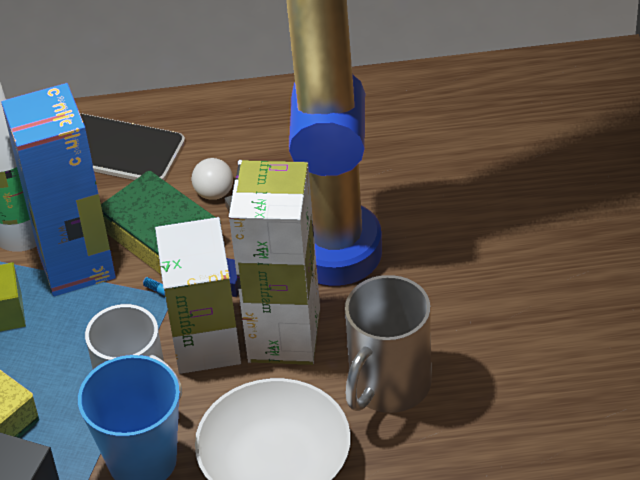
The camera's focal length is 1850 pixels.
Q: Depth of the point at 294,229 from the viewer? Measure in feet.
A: ~5.3 feet.
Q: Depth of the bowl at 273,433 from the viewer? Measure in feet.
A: ~5.6 feet.
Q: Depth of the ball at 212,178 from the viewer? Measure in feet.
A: ~6.2 feet.
